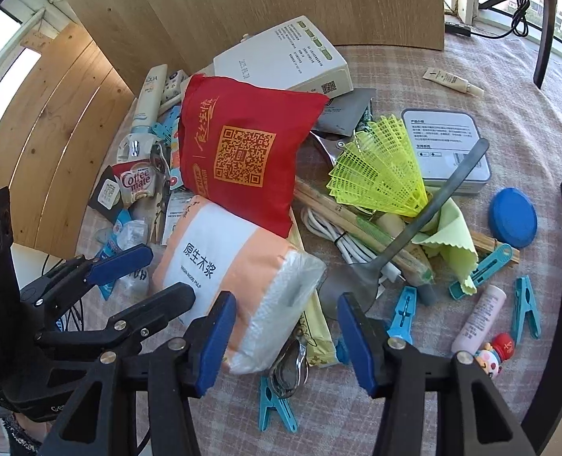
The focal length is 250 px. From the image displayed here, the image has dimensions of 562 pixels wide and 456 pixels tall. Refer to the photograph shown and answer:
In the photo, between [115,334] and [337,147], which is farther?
[337,147]

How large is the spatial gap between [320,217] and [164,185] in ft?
0.576

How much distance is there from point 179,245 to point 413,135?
7.49 inches

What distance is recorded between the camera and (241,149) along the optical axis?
0.145 metres

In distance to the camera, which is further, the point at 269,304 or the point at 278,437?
the point at 278,437

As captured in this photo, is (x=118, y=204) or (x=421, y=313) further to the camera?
(x=118, y=204)

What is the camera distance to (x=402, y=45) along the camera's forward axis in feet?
0.687

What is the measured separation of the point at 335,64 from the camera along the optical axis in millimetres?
165

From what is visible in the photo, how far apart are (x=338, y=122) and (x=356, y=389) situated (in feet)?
0.678

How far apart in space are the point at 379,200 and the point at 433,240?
0.135 feet

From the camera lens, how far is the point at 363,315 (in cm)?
9.3

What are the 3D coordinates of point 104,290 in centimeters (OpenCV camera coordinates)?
(-24.5, 8.4, 26.6)

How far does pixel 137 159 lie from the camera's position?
248 millimetres

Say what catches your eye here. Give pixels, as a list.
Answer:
- yellow plastic shuttlecock [381, 171]

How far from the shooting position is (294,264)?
0.397 feet

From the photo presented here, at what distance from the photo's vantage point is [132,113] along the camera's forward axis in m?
0.387

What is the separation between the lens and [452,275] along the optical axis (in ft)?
0.469

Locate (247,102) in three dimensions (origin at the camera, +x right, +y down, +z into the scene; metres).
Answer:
(-0.022, -0.082, 0.144)
